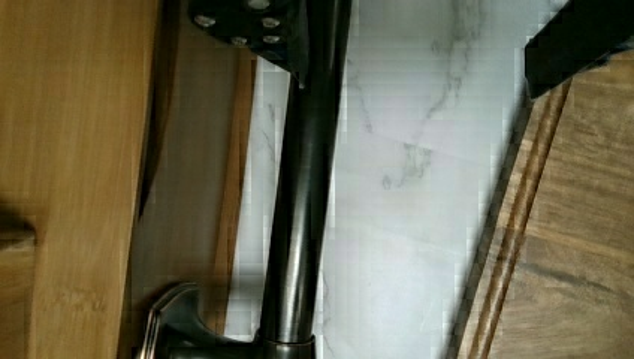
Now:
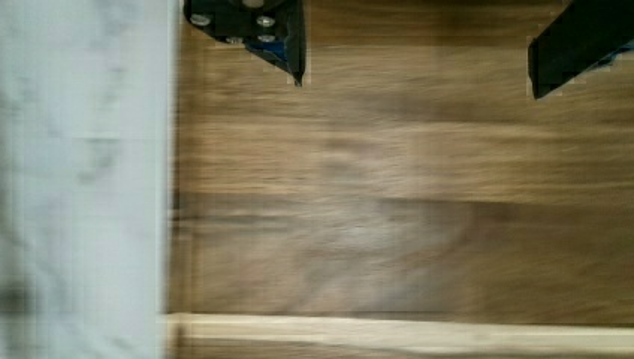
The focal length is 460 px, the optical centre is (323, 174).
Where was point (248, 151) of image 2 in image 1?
[596, 204]
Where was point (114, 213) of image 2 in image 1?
[407, 227]
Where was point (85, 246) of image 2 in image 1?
[365, 254]
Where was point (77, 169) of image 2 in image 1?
[382, 170]
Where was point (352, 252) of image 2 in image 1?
out of view
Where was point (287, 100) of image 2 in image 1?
out of view
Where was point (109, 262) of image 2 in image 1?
[385, 279]
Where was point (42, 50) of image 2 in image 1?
[386, 39]
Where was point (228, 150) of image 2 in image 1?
[573, 196]
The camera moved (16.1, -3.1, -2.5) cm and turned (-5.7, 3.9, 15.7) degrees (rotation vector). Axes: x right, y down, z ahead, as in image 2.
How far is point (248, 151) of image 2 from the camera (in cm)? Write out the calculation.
Match in image 1: (596, 204)
Lens distortion: small
Corrected for the turn = (596, 204) rotated by (5.7, -3.9, -15.7) degrees = (549, 90)
Parallax in x = 549 − 248 = 301 px
Pixels from centre = 549 − 323 = 226 px
Depth = (focal length × move right − pixels from centre × move ahead) / parallax = (460 × 16.1 − 226 × (-2.5)) / 301 = (7406 − (-565)) / 301 = 7971 / 301 = 26.5 cm
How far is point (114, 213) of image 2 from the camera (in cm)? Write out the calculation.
Match in image 1: (407, 227)
Lens distortion: small
Corrected for the turn = (407, 227) rotated by (5.7, -3.9, -15.7) degrees = (380, 161)
Parallax in x = 380 − 114 = 266 px
Pixels from centre = 380 − 323 = 57 px
Depth = (focal length × move right − pixels from centre × move ahead) / parallax = (460 × 16.1 − 57 × (-2.5)) / 266 = (7406 − (-142.5)) / 266 = 7548.5 / 266 = 28.4 cm
